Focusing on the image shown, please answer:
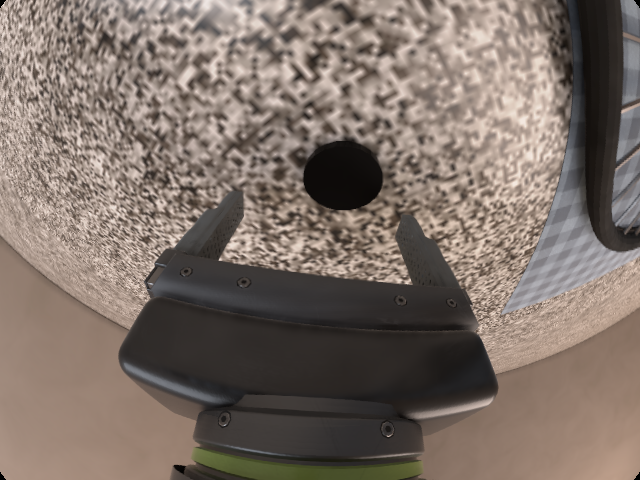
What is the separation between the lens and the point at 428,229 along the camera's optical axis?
20.2 cm

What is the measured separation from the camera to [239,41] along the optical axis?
94 mm

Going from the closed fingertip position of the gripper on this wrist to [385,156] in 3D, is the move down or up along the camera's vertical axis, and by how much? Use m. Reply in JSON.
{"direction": "up", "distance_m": 0.039}

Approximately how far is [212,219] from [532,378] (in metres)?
3.05

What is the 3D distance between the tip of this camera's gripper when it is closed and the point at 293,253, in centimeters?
9.2

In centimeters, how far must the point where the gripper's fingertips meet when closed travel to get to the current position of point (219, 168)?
8.7

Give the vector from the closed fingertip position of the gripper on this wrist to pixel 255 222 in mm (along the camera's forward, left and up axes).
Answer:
(49, 60, -2)

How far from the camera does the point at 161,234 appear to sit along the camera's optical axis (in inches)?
9.36

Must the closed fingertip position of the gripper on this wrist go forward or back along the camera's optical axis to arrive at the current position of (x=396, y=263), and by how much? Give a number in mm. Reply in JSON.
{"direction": "forward", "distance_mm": 83}

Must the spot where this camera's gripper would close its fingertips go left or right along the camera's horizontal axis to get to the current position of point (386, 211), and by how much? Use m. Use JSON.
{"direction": "right", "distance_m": 0.053}

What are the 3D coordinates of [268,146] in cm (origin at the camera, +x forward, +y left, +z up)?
(15.1, 3.5, 6.3)

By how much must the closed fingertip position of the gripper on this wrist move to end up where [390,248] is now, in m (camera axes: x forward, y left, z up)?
(0.064, -0.068, -0.026)

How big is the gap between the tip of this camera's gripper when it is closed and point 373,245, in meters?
0.08

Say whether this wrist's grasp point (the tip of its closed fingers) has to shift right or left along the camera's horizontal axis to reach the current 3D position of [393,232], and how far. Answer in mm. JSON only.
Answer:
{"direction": "right", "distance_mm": 65}

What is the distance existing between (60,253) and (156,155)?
1.838ft

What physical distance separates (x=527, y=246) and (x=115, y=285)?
0.77 m

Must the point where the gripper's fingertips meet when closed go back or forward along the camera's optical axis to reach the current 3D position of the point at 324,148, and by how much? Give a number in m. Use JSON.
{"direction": "back", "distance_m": 0.020}

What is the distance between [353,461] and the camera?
0.03 meters

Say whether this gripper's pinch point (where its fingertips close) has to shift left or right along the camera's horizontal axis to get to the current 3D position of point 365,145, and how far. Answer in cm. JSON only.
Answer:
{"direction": "right", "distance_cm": 2.8}

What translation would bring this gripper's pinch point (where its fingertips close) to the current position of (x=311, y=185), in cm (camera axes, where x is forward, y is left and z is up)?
(0.2, 0.8, 2.1)
